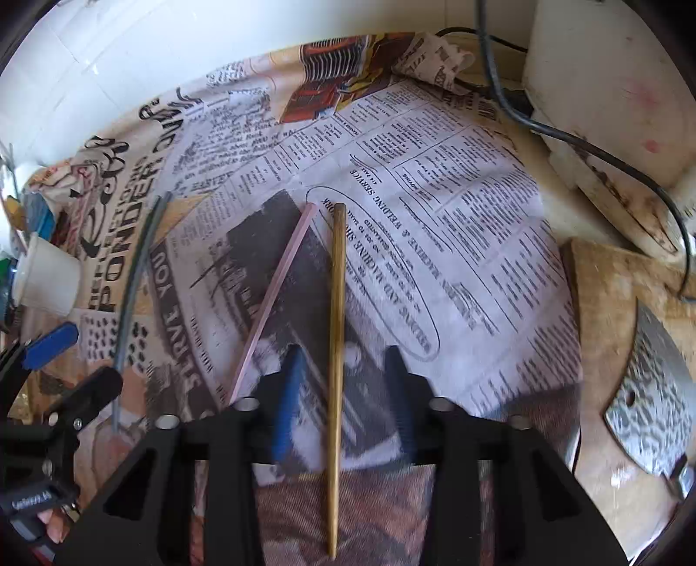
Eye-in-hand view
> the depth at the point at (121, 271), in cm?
20
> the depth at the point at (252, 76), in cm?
21
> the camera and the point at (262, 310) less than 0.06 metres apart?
No
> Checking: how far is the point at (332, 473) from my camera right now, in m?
0.12
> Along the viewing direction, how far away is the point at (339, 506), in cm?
11
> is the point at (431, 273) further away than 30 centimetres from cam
No
